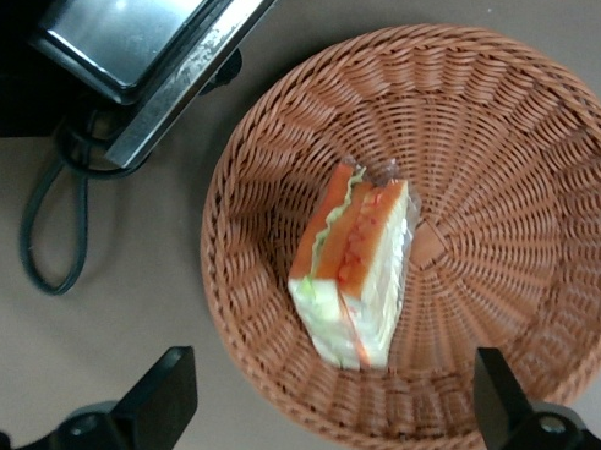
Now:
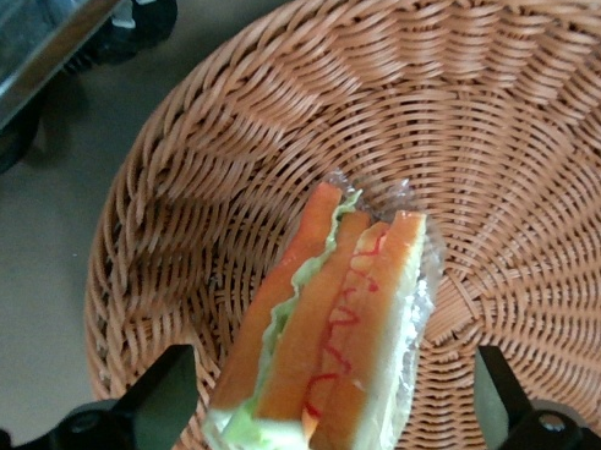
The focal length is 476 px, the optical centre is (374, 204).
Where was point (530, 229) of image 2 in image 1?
[480, 187]
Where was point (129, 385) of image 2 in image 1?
[228, 296]
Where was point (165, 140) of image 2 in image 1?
[245, 142]
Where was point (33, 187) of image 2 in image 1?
[153, 178]
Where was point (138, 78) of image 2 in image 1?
[217, 103]
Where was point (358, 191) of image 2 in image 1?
[363, 168]
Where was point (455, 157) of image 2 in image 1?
[427, 142]
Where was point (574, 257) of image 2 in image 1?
[512, 205]
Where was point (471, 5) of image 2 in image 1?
[426, 48]
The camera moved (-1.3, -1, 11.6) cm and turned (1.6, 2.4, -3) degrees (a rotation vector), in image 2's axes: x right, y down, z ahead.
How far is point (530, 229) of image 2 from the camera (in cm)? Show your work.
Same point in image 1: (480, 187)
Lens distortion: small
Corrected for the turn = (480, 187) rotated by (-1.6, -2.4, 3) degrees = (460, 205)
Parallax in x = 460 - 530 = -70 px
Pixels from centre = 460 - 374 = 86 px
Depth = (focal length × move right - pixels from centre × move ahead) / parallax = (476 × (-1.3) - 86 × 11.6) / (-70) = (-618.8 - 997.6) / (-70) = -1616.4 / (-70) = 23.1 cm
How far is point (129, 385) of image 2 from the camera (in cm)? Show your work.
Same point in image 1: (228, 296)
Lens distortion: small
Corrected for the turn = (228, 296) rotated by (-1.6, -2.4, 3) degrees = (200, 303)
Parallax in y = 303 - 385 = -82 px
Pixels from centre = 303 - 204 = 99 px
Depth = (focal length × move down - pixels from centre × move ahead) / parallax = (476 × (-1) - 99 × 11.6) / (-82) = (-476 - 1148.4) / (-82) = -1624.4 / (-82) = 19.8 cm
